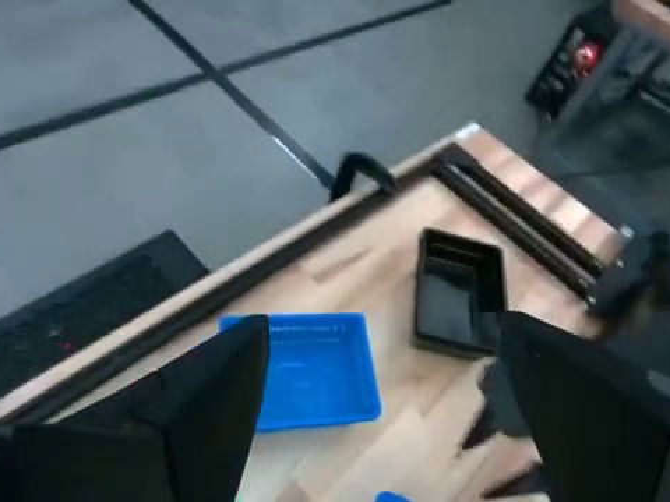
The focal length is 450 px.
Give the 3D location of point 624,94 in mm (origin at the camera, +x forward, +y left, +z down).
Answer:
(2651, -1730, -938)

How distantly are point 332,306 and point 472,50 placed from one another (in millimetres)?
2902

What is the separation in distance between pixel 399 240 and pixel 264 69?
196.3cm

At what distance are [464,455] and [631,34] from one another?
1782mm

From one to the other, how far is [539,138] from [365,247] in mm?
2261

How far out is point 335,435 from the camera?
0.478 metres

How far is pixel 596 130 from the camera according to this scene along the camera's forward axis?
2.473 meters

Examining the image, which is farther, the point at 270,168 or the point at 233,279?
the point at 270,168

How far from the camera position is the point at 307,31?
2649 mm

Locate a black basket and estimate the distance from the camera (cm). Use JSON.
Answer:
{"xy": [459, 292], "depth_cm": 61.7}

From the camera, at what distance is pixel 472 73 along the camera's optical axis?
2.782 metres

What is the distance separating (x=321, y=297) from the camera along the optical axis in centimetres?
57.5

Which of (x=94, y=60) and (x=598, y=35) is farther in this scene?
(x=598, y=35)

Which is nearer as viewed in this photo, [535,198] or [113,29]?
[535,198]

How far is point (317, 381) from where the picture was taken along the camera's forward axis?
1.637 ft

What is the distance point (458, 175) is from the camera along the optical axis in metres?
0.750

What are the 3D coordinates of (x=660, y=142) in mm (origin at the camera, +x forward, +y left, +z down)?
(2532, -1866, -619)

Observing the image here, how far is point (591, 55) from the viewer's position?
2.316 meters
